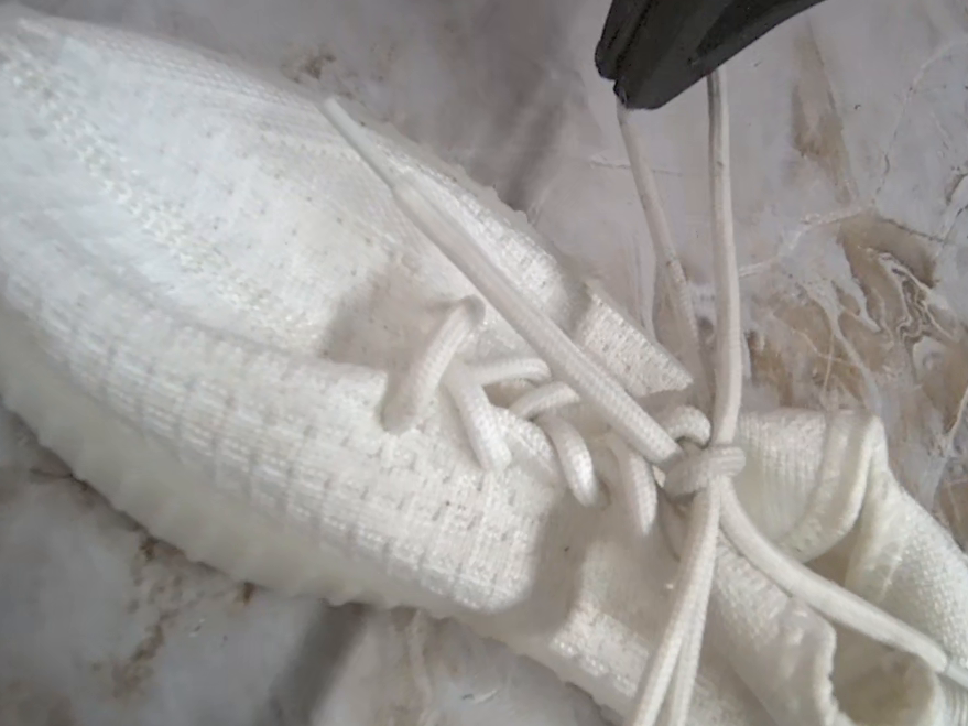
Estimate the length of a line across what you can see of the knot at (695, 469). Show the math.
Physical size: about 1.3 cm
Edge pixels: (664, 482), (741, 450)
Apparent size = sqrt((741 - 664)^2 + (482 - 450)^2) = 83 px
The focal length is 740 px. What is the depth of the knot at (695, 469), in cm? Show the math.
Distance = focal length * physical size / apparent size = 740 * 1.3 / 83 = 11.6 cm
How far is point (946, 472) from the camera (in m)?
0.24
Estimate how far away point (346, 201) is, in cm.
13.5
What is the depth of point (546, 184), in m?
0.20
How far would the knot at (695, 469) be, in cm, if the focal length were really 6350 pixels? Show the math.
Distance = focal length * physical size / apparent size = 6350 * 1.3 / 83 = 99.5 cm
